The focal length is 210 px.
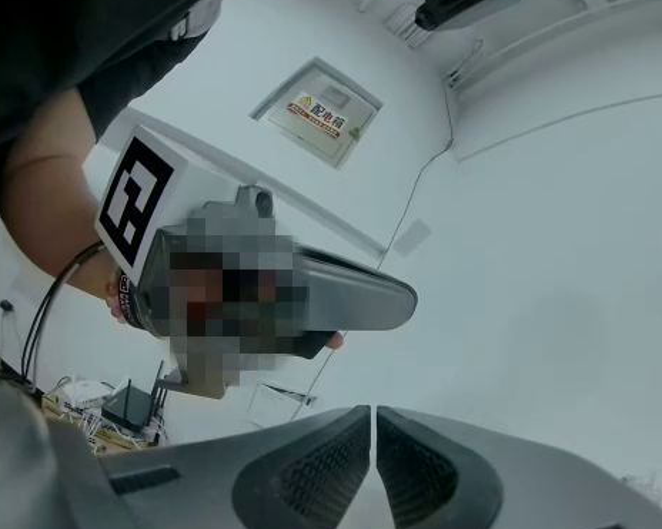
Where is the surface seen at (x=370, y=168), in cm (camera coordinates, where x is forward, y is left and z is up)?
(107.2, -18.7, 49.6)

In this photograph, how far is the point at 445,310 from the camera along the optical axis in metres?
0.679

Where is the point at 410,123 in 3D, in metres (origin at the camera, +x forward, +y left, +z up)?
(1.186, -0.448, 0.895)

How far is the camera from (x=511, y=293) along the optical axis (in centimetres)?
48.5

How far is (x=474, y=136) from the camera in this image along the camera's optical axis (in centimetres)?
104.3

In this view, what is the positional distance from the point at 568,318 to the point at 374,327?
0.565 m

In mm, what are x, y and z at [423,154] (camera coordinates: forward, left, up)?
(1195, -531, 692)

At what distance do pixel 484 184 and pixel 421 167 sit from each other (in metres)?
0.453

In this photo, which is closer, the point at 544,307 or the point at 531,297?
the point at 544,307

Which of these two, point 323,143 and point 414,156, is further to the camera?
point 414,156

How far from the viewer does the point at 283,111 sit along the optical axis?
973 millimetres

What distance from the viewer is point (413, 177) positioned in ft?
3.791

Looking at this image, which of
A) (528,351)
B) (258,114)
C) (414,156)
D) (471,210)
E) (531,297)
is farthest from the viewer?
(414,156)

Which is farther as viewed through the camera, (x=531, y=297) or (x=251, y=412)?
(x=251, y=412)

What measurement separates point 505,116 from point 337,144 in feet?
3.110

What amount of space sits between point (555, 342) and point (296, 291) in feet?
1.943

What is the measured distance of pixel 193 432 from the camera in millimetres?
754

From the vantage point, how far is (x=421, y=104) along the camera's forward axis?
4.051 ft

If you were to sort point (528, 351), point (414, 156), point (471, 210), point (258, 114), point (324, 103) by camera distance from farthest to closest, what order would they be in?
point (414, 156) → point (324, 103) → point (258, 114) → point (471, 210) → point (528, 351)

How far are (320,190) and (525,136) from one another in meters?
0.985

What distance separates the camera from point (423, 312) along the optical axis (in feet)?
2.528

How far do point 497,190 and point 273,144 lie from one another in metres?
0.971

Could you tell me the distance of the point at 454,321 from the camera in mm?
622
